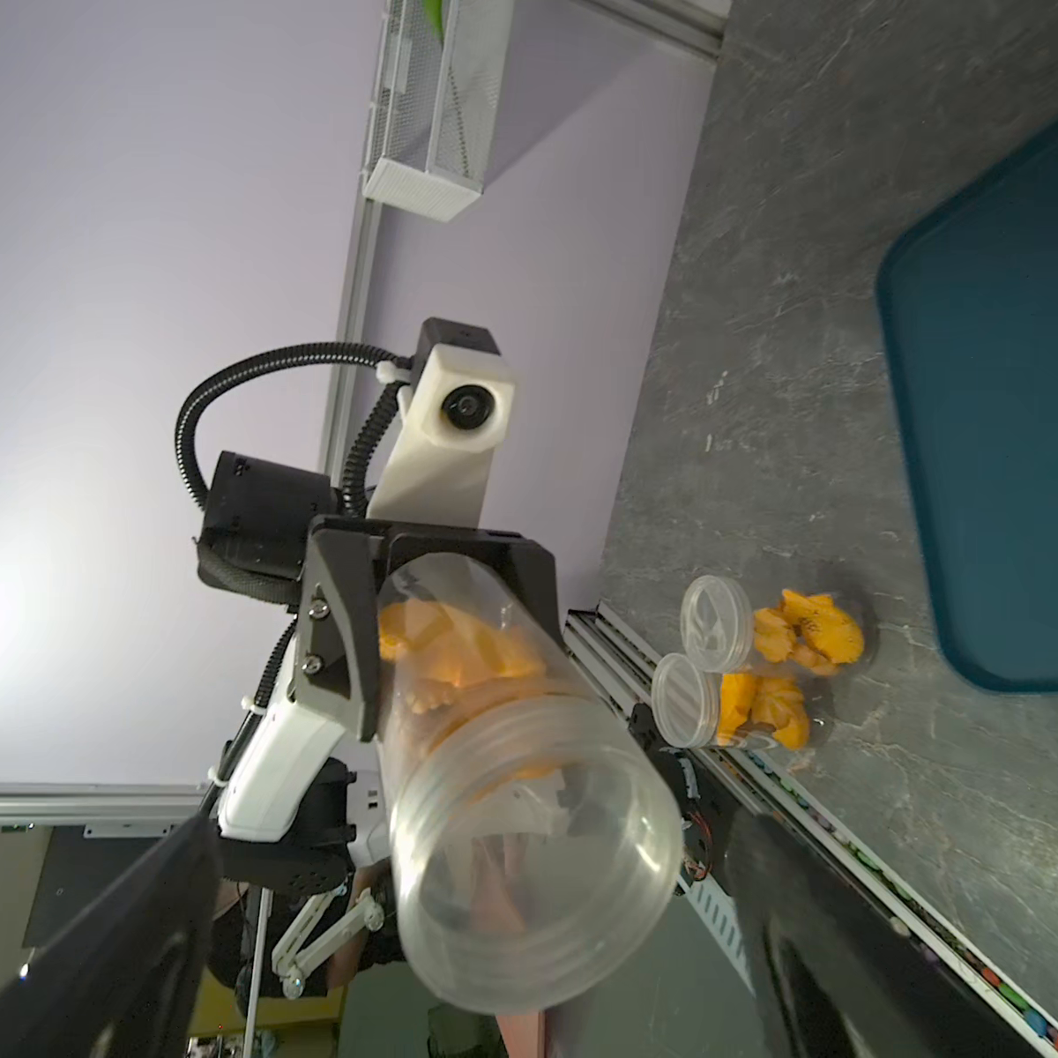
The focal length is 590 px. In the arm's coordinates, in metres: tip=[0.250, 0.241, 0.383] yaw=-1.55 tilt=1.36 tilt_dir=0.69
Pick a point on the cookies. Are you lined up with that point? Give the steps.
Cookies: pixel (457, 649)
Spot straight below the gripper: right of the image
Error right in the image ≈ -0.060 m
Error up in the image ≈ 0.043 m
Image right, in the arm's axes = (cos(yaw), sin(yaw)) = (cos(-1.55), sin(-1.55)) = (0.021, -1.000)
Image up, in the arm's axes = (-sin(yaw), cos(yaw)) = (1.000, 0.021)
Move = error right × image right + error up × image up = -0.060 × (0.021, -1.000) + 0.043 × (1.000, 0.021) = (0.042, 0.061) m
Goal = tip + move = (0.250, 0.241) + (0.042, 0.061) = (0.292, 0.302) m
Length of the move = √(0.042² + 0.061²) = 0.074 m
Lined up (within 0.02 m)? 0.074 ≥ 0.02, so no
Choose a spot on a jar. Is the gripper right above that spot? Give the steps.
Jar: pixel (540, 853)
Spot straight below the gripper: right of the image
Error right in the image ≈ -0.027 m
Error up in the image ≈ -0.002 m
Image right, in the arm's axes = (cos(yaw), sin(yaw)) = (cos(-1.55), sin(-1.55)) = (0.021, -1.000)
Image up, in the arm's axes = (-sin(yaw), cos(yaw)) = (1.000, 0.021)
Move = error right × image right + error up × image up = -0.027 × (0.021, -1.000) + (-0.002) × (1.000, 0.021) = (-0.003, 0.027) m
Goal = tip + move = (0.250, 0.241) + (-0.003, 0.027) = (0.247, 0.268) m
Length of the move = √((-0.003)² + 0.027²) = 0.027 m
Lined up (within 0.02 m)? 0.027 ≥ 0.02, so no
